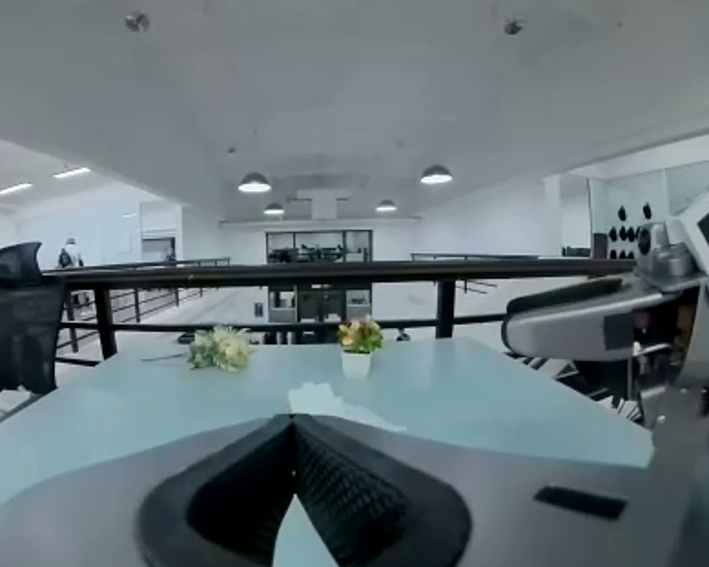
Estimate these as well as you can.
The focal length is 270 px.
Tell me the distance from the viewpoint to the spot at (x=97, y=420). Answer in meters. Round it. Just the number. 0.33
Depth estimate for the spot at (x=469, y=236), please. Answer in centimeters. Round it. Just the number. 558
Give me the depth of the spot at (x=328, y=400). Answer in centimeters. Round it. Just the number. 42
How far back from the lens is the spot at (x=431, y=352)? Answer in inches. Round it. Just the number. 33
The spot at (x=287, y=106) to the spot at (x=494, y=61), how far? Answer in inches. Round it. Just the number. 117
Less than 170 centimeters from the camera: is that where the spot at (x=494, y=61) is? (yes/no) no
